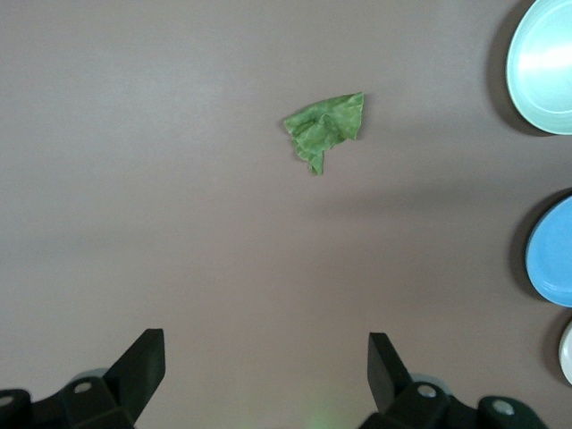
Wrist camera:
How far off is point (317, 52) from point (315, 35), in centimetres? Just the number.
2.1

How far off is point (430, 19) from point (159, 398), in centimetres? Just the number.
76.0

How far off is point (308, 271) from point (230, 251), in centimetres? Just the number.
13.1

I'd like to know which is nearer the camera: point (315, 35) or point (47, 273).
point (315, 35)

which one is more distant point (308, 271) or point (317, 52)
point (308, 271)

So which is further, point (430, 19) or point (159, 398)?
point (159, 398)

